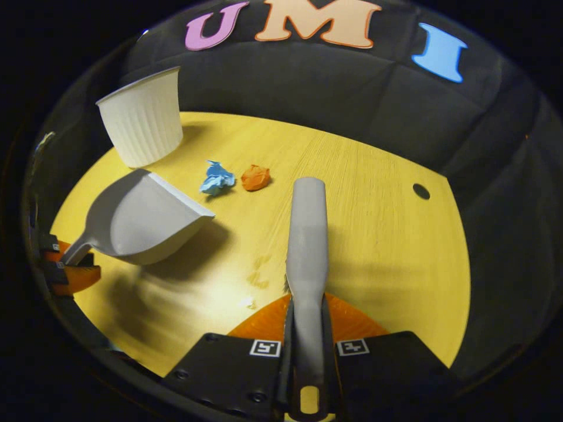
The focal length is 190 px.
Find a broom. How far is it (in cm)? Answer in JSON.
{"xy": [307, 234], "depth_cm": 13.9}
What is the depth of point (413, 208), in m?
0.40
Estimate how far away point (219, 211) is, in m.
0.32
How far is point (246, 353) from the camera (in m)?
0.06
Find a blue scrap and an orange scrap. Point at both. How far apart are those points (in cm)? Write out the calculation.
Blue scrap: at (216, 179), depth: about 33.1 cm
Orange scrap: at (255, 177), depth: about 35.8 cm
Gap across the image: about 7.5 cm
Depth gap = 35.8 - 33.1 = 2.7 cm
Distance = sqrt(gap across the image^2 + depth gap^2) = sqrt(7.5^2 + 2.7^2) = 8.0 cm
